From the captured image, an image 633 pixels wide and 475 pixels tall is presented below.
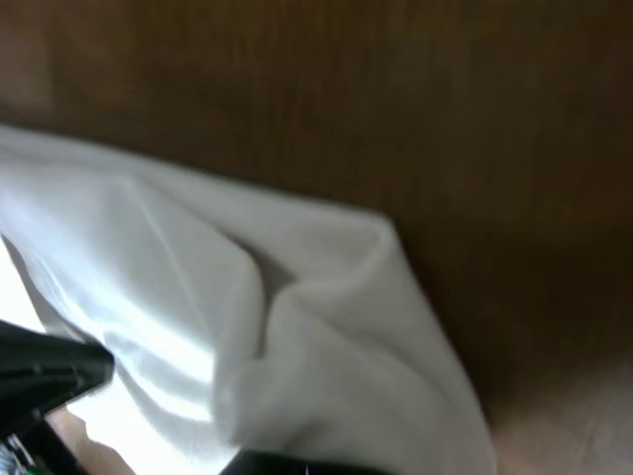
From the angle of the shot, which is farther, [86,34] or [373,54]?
[86,34]

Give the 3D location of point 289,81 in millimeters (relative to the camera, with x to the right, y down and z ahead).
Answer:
(-5, -29, 80)

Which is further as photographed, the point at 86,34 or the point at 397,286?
the point at 86,34

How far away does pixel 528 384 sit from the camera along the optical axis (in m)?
0.072

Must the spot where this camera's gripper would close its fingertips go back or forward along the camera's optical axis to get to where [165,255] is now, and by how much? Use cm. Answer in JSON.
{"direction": "forward", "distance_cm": 2.3}

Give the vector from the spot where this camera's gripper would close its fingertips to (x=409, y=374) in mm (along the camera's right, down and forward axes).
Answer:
(19, -9, -16)

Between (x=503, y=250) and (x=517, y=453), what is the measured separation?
0.040m

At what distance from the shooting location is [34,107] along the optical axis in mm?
168

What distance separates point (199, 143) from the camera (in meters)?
0.106

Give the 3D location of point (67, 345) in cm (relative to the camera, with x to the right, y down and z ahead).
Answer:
(-10.5, 4.6, 17.8)

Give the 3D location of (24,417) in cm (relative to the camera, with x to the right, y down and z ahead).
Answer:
(-12.2, 7.5, 17.4)

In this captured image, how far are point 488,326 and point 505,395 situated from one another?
0.045ft

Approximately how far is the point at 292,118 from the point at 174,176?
0.046 meters

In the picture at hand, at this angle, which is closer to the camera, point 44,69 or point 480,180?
point 480,180

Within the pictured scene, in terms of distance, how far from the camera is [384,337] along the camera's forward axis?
81mm

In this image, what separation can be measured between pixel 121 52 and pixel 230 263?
0.065m

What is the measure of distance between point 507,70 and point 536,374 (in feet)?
0.156

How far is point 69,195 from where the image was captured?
140mm

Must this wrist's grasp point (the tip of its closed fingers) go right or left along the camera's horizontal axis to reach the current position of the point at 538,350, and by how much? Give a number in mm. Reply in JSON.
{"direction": "right", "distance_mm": 38}

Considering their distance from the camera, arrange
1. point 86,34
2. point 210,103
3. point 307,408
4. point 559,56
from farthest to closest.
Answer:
point 86,34 > point 210,103 > point 307,408 > point 559,56

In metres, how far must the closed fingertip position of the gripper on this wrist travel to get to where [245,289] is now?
0.027

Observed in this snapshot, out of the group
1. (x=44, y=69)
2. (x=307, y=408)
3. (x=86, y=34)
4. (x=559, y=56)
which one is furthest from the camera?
(x=44, y=69)

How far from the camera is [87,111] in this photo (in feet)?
0.457

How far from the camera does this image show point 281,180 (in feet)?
0.301

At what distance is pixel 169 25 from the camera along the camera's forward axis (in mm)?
97

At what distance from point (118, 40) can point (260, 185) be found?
0.060m

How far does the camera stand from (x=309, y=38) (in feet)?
0.244
